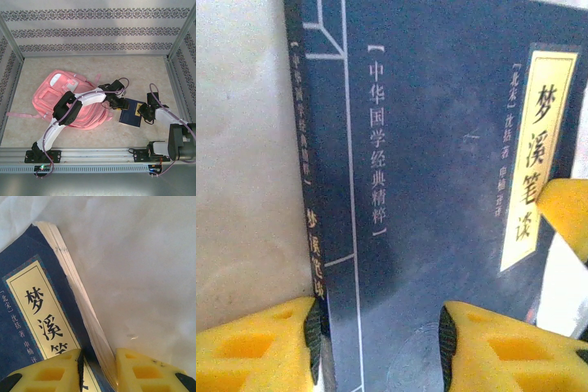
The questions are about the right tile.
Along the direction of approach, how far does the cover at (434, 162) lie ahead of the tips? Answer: 2.4 cm
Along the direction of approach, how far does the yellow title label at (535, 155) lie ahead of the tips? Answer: 6.1 cm
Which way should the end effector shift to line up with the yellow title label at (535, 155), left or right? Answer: Right
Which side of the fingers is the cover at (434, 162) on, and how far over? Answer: 1.6 cm to the right
